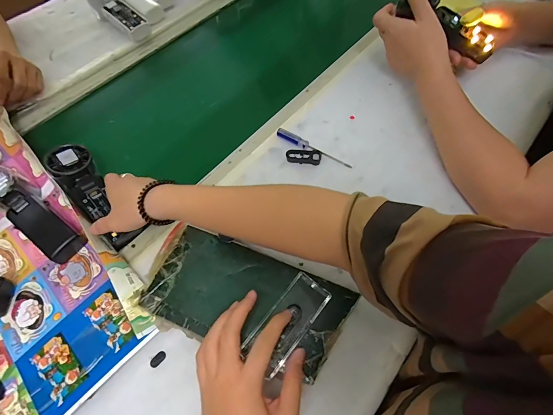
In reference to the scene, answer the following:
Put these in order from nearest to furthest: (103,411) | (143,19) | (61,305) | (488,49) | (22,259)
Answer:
(103,411) → (61,305) → (22,259) → (488,49) → (143,19)

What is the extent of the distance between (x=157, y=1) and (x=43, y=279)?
58.5cm

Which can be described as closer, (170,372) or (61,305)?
(170,372)

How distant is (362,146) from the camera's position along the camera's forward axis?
450 mm

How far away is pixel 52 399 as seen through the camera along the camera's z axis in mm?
307

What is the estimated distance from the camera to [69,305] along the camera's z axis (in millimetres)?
363

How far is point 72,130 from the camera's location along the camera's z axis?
497 mm

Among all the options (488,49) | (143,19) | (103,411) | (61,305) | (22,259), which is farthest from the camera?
(143,19)

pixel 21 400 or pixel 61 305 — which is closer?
pixel 21 400

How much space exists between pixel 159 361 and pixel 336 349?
192mm

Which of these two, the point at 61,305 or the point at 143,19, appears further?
the point at 143,19

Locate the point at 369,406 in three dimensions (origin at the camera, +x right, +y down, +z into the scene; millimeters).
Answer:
(93, 199, 305)

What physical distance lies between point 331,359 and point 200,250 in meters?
0.190

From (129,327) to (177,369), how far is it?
72 mm

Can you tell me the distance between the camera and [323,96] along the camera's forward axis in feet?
1.735

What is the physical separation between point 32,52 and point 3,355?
0.574 meters

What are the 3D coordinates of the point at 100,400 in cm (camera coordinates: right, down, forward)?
(-17.9, 19.5, 30.9)

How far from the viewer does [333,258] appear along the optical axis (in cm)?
27.3

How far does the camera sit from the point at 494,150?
1.239 feet

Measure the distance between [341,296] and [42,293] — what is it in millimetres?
364

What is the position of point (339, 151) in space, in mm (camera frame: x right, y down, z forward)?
(93, -82, 449)

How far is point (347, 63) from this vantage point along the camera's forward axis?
0.579 metres

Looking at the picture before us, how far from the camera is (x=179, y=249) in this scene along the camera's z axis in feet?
1.208
